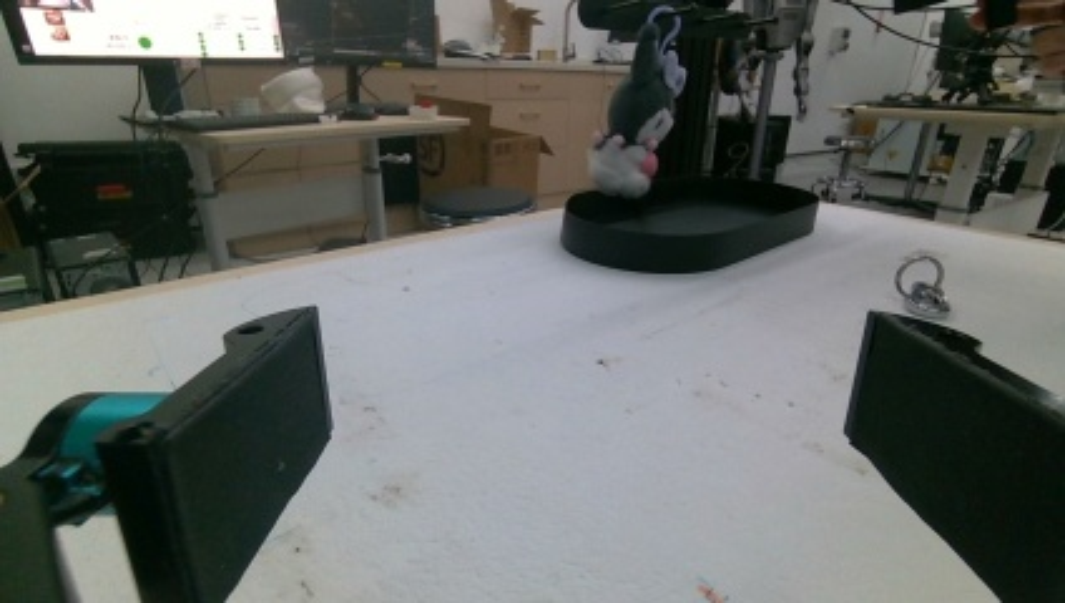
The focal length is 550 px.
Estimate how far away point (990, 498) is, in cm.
6.6
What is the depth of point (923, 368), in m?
0.077
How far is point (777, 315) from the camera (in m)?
0.342
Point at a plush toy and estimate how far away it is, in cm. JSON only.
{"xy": [624, 159], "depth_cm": 49.8}
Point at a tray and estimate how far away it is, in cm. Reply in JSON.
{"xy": [656, 237], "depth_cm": 39.7}
